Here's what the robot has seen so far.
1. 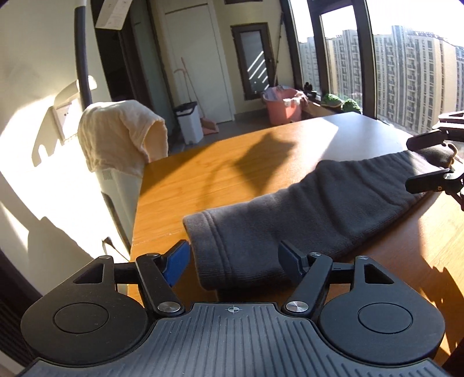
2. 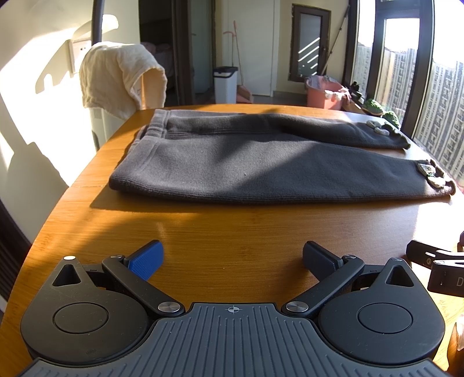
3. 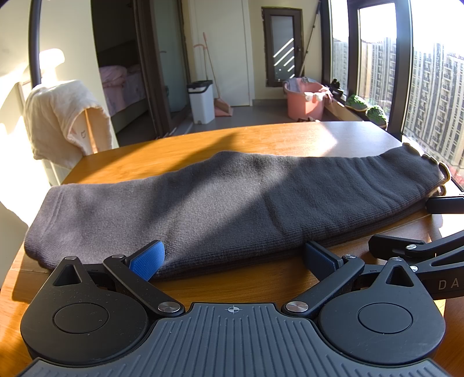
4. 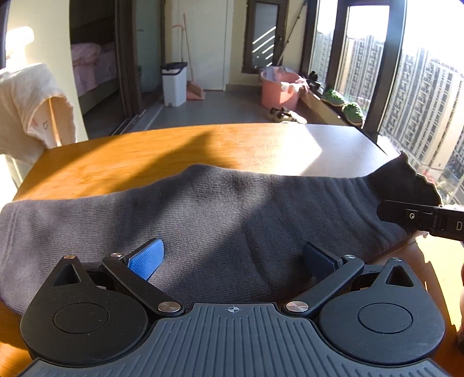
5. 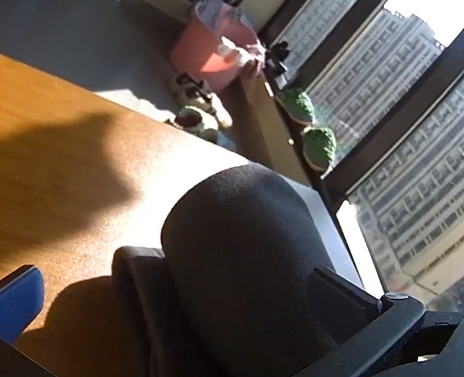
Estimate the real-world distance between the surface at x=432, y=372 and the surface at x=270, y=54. 246 centimeters
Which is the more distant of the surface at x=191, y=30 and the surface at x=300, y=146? The surface at x=191, y=30
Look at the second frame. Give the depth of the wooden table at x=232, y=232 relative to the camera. 18 centimeters
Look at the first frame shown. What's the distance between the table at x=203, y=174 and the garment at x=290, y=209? 20 centimeters
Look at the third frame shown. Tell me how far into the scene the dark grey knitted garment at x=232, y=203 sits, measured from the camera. 20 centimeters
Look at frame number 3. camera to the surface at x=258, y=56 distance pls 211 centimeters
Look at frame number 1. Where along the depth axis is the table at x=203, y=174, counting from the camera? 39 centimeters
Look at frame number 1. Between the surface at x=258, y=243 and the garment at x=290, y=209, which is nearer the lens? The surface at x=258, y=243
